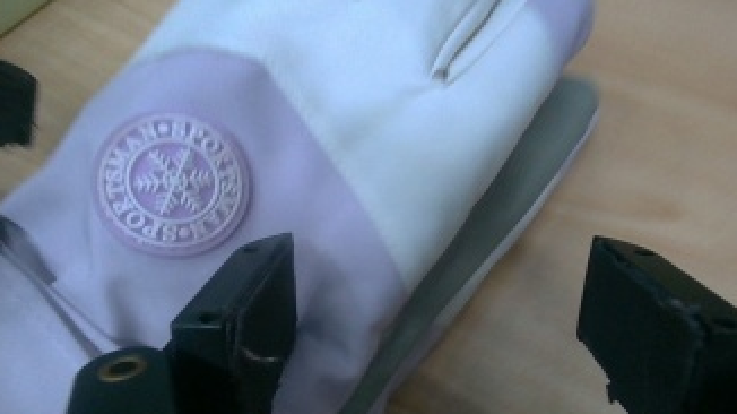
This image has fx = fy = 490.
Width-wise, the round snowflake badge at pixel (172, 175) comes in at 2.6 centimeters.
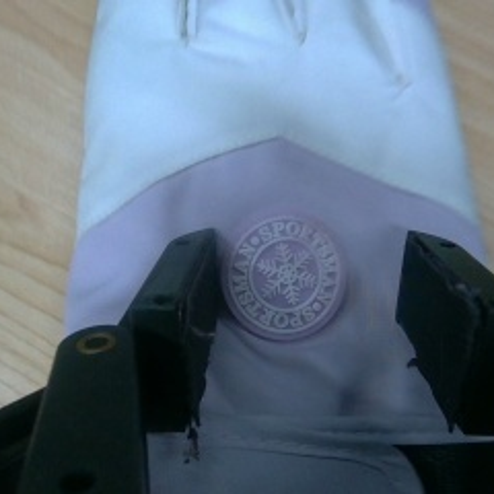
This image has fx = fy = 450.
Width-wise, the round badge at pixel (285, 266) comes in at 2.5 centimeters.
